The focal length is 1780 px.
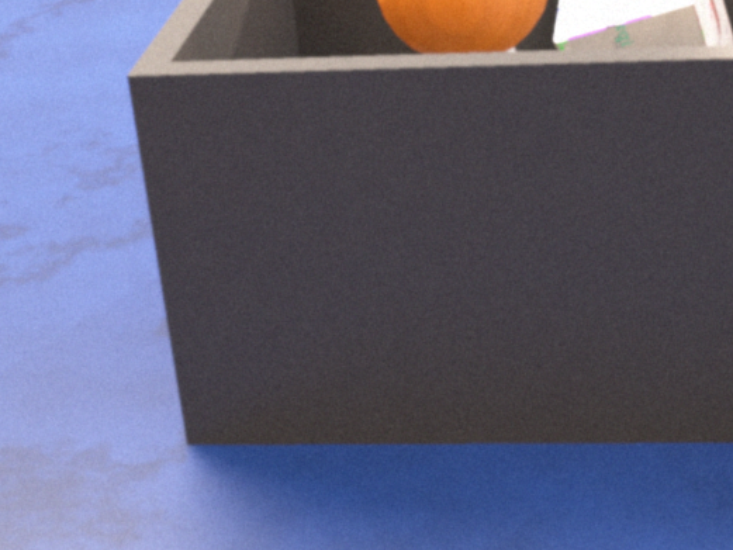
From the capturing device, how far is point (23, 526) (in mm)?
728

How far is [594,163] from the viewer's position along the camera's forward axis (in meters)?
0.68

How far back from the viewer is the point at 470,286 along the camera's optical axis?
715 millimetres

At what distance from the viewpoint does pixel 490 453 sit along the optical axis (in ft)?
2.43

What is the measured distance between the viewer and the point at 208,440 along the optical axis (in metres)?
0.77

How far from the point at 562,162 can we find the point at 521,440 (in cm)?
13.0

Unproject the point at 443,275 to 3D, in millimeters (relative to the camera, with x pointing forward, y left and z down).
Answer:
(714, -31, 0)

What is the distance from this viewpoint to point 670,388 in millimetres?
724

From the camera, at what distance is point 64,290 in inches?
35.99

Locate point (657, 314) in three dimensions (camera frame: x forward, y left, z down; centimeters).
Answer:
(70.8, -11.7, 1.6)

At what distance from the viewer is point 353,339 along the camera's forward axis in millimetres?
734

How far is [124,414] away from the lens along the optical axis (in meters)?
0.80

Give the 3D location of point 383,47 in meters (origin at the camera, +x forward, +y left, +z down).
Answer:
(0.936, -0.009, -0.120)
